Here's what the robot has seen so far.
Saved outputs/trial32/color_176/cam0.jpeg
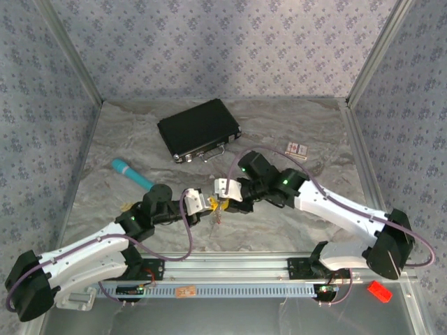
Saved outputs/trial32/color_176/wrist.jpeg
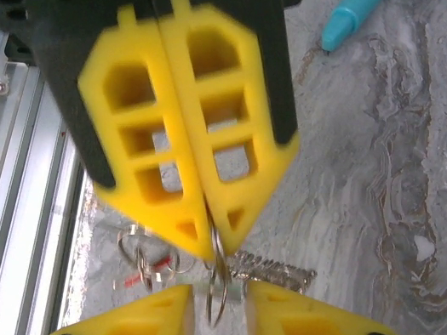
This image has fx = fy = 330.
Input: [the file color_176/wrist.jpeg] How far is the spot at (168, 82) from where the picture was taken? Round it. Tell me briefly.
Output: 7 cm from the camera.
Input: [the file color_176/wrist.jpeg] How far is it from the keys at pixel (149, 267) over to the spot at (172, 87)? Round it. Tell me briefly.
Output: About 21 cm.
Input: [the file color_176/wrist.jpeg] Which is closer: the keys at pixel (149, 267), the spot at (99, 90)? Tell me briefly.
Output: It looks like the spot at (99, 90) is nearer.
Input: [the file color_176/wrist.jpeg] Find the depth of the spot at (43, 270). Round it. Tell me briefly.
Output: About 25 cm.
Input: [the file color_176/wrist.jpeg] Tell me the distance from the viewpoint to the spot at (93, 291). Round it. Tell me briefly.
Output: Close to 25 cm.
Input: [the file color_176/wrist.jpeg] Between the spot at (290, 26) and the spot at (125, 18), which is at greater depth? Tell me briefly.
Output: The spot at (290, 26) lies farther out.
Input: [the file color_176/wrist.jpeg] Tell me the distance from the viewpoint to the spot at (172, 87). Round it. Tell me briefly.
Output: It's 7 cm away.
